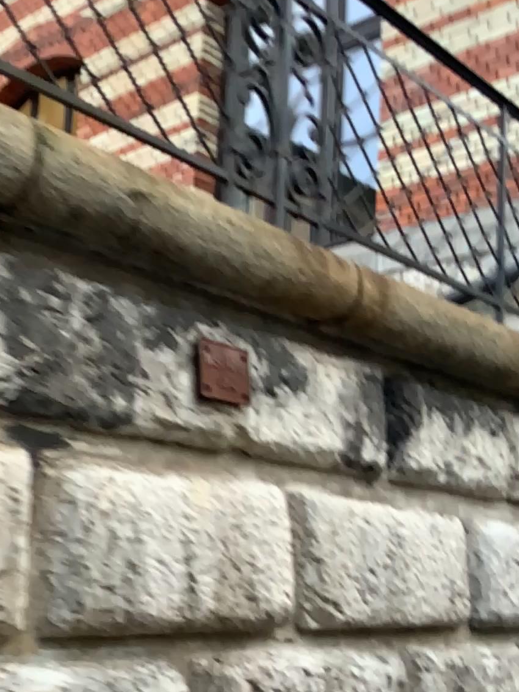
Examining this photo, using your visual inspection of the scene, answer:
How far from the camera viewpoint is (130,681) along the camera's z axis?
1.96 meters

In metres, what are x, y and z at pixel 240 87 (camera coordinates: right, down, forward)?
(-0.05, -0.73, 2.80)

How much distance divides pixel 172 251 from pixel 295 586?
0.90m

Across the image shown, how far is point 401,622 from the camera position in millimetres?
2833

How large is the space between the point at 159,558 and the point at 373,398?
110 centimetres

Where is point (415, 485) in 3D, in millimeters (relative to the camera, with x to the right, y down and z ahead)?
(497, 446, 3122)

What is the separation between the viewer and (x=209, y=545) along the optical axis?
2.22 meters

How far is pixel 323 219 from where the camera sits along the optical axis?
3.06m

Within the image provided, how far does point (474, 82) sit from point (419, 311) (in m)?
1.19

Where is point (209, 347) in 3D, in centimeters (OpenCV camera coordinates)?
(-13, 0, 241)

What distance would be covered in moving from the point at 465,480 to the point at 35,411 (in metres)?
1.81

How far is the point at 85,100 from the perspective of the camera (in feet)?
7.65

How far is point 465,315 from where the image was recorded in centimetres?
322

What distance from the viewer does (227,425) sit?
7.87ft

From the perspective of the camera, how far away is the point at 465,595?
3.16 meters

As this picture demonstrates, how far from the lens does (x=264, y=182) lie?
2.81 metres

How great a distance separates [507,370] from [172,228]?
5.16 ft
